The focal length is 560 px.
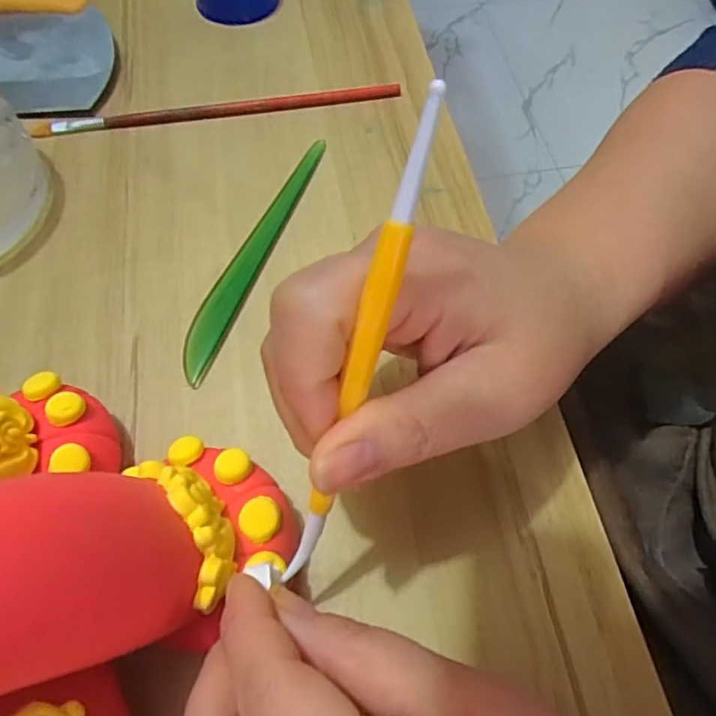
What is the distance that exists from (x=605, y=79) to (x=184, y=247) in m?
1.25

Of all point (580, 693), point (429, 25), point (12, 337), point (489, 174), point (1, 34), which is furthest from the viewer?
point (429, 25)

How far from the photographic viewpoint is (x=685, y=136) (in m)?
0.23

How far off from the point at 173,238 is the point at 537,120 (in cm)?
105.4

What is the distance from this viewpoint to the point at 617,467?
0.32 meters

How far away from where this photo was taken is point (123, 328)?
25.6cm

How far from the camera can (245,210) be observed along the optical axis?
292mm

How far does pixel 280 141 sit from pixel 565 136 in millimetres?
973

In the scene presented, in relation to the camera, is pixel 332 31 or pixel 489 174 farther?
pixel 489 174

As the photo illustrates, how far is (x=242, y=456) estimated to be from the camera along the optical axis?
0.20 meters

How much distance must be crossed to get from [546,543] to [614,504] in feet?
0.25

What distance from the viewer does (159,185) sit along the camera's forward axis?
0.970 feet

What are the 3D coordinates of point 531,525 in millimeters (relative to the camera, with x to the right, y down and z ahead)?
(67, 65, 217)

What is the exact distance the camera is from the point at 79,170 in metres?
0.30

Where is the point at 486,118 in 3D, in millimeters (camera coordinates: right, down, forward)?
(253, -472, 1102)

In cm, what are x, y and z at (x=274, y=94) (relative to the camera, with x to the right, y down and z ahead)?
(-4.8, -15.1, 32.3)

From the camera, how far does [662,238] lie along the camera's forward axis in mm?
198

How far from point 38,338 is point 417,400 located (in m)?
0.19

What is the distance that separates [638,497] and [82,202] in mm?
340

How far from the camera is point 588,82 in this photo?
1211 mm

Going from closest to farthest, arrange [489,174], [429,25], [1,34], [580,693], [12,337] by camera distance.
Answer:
[580,693]
[12,337]
[1,34]
[489,174]
[429,25]

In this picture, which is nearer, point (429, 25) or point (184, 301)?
point (184, 301)

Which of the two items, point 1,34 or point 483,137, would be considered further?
point 483,137
